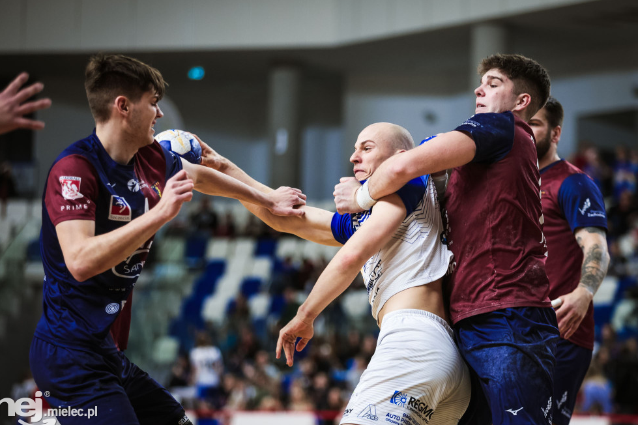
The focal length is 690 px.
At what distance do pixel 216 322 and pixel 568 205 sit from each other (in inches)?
357

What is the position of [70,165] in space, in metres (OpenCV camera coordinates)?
(-1.05, -0.20, 2.91)

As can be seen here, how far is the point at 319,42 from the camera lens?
17.9 metres

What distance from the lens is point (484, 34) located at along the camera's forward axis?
15.7 metres

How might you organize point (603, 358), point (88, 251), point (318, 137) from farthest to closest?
point (318, 137) > point (603, 358) > point (88, 251)

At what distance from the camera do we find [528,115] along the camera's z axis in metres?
3.19

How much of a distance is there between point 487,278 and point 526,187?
1.39ft

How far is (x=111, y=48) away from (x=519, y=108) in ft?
55.7

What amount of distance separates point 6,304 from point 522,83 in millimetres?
10250

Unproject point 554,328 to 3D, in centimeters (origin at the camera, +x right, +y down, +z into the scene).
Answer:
(100, 49, 290)

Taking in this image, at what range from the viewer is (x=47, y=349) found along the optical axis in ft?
9.65

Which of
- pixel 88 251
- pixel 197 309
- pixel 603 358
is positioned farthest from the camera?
pixel 197 309

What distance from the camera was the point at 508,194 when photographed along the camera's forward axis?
2.87m

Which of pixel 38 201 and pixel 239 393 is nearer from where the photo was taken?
pixel 239 393

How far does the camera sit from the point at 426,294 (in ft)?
9.63

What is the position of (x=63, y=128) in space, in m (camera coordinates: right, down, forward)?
(-7.81, -2.56, 20.97)

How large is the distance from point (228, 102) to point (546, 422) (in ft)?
67.3

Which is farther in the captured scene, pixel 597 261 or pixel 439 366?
pixel 597 261

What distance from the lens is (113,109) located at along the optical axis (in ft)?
9.99

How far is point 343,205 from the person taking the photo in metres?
3.17

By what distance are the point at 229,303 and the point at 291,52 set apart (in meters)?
7.86

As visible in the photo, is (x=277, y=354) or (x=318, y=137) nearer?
(x=277, y=354)

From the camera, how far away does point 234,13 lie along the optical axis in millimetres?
18211
